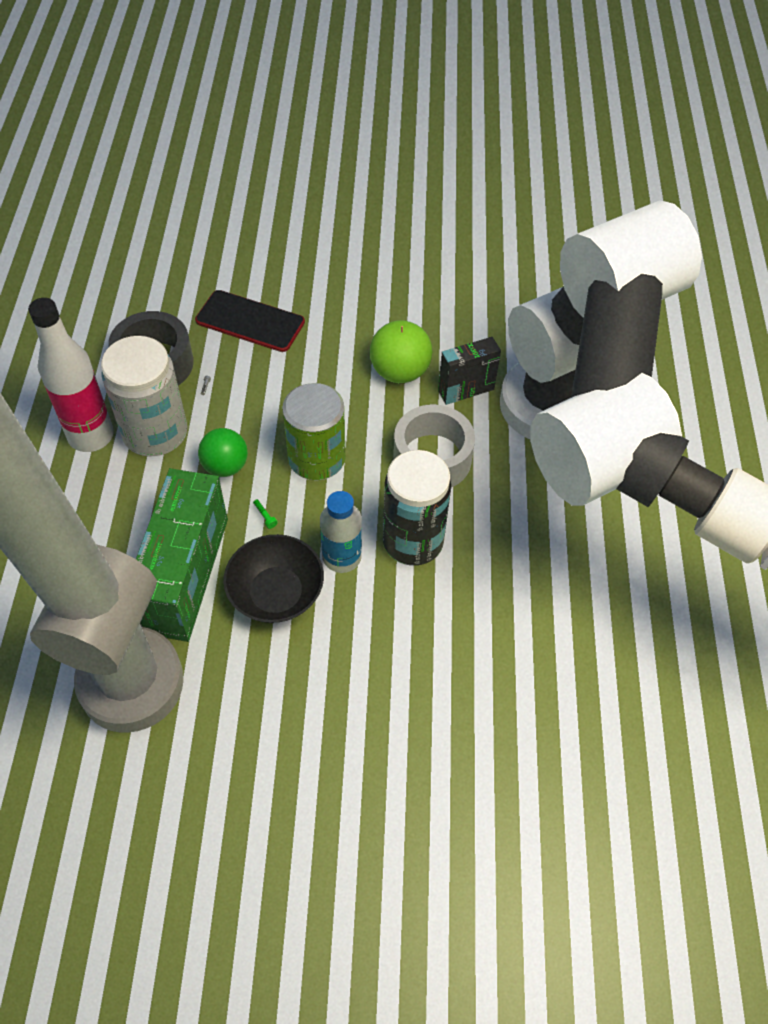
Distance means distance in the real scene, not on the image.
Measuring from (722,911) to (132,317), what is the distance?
101.0 cm

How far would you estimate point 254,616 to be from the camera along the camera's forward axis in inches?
44.33

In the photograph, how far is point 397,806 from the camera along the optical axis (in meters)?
1.035

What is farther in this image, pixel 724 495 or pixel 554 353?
pixel 554 353

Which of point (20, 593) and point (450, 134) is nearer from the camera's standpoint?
point (20, 593)

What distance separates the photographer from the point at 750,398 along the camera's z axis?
4.404ft

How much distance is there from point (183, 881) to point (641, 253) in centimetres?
77.8

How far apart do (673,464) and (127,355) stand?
64.5 centimetres

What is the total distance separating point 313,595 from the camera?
1143 millimetres

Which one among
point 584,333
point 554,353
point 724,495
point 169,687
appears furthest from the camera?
point 554,353

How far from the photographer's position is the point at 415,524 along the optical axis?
1107 mm

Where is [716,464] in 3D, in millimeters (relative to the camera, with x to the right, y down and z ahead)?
(431, -62, 1282)

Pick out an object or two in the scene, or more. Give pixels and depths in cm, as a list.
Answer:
- phone [250, 320]: 139.1 cm

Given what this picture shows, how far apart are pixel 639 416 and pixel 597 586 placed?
0.315 m

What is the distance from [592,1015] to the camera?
93.2cm

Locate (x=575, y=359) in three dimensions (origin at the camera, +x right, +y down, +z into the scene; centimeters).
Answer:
(22.6, -18.0, 116.8)

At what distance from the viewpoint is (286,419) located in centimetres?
117.4

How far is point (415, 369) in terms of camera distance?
1.299 m
